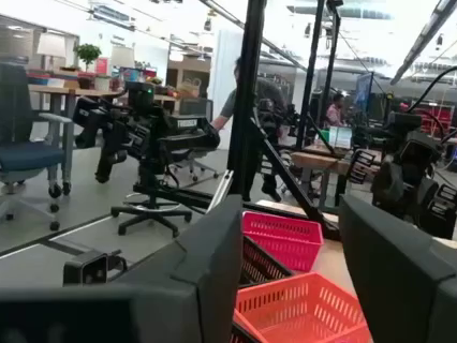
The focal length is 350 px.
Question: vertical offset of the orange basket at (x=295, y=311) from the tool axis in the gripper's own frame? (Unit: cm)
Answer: Move 29.3 centimetres down.

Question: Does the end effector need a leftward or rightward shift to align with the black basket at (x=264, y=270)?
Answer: It's left for the black basket at (x=264, y=270).

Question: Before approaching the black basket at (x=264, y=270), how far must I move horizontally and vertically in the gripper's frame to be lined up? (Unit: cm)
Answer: It's 1.3 centimetres left and 28.2 centimetres down in the gripper's frame.

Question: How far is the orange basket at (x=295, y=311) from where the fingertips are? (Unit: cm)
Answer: About 39.0 centimetres from the orange basket at (x=295, y=311).

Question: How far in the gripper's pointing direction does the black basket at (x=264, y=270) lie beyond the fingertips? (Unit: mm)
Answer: Around 322 millimetres to go.

